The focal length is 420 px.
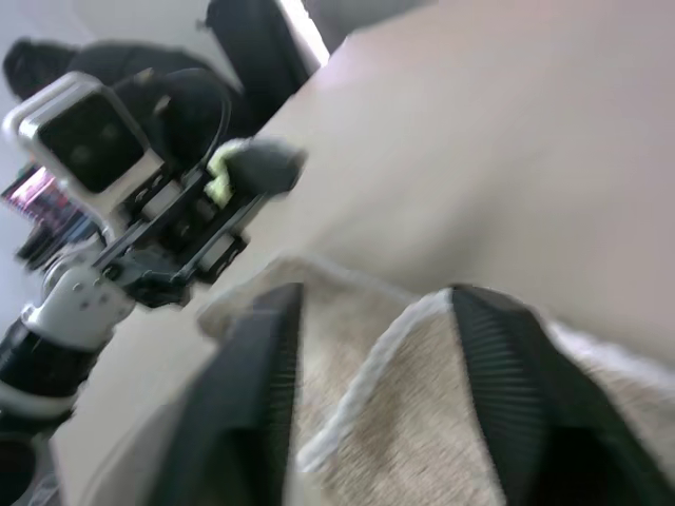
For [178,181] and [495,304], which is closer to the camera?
[495,304]

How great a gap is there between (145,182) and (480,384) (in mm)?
194

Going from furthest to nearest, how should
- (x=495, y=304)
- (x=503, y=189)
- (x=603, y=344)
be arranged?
(x=503, y=189)
(x=603, y=344)
(x=495, y=304)

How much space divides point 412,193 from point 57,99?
231 millimetres

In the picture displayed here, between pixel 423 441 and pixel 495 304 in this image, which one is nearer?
pixel 495 304

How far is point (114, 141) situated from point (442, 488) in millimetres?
222

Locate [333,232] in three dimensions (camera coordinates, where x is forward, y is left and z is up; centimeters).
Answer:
(34.5, -0.2, 1.9)

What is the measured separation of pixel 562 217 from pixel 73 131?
25.7 cm

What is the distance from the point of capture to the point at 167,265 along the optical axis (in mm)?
216

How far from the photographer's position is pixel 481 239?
0.25 m

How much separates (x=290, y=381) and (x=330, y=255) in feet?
0.80

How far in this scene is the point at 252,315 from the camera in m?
0.08

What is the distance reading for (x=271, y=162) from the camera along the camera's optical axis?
0.21m

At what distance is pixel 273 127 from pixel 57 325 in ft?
1.59

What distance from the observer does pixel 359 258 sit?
299 mm

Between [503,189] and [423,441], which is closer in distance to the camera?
[423,441]

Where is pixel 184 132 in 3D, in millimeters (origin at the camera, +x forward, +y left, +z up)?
(241, 86, 72)

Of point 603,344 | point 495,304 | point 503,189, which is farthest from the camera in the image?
point 503,189

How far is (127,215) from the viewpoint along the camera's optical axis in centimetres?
21.6

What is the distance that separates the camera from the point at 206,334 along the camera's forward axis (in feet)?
1.18

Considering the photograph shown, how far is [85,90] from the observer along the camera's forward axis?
0.20 metres

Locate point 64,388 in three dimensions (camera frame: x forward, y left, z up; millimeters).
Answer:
(278, 180, -90)

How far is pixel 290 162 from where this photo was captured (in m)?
0.20
